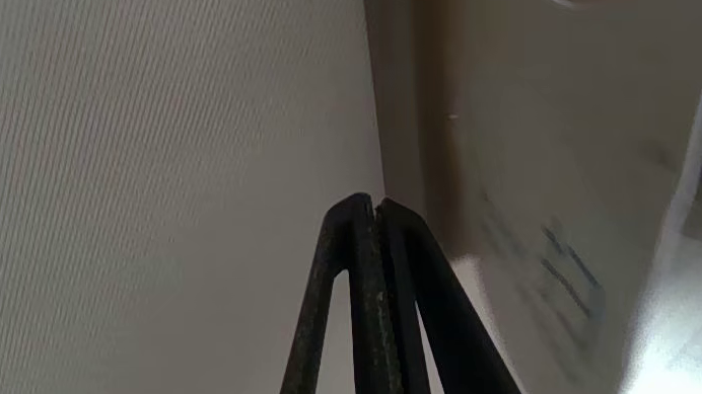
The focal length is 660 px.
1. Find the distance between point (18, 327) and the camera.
Along the camera's viewing axis, point (18, 327) is 20.5cm out.
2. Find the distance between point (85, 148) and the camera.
Along the camera's viewing axis, point (85, 148) is 19.8cm out.
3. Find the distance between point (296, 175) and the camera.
Along the camera's viewing axis, point (296, 175) is 24.8cm out.
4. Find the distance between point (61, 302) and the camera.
Along the camera's viewing axis, point (61, 302) is 21.0cm out.
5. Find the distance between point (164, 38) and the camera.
Along the camera's viewing axis, point (164, 38) is 19.9cm out.
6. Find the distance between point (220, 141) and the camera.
Along the camera's viewing axis, point (220, 141) is 22.4cm out.
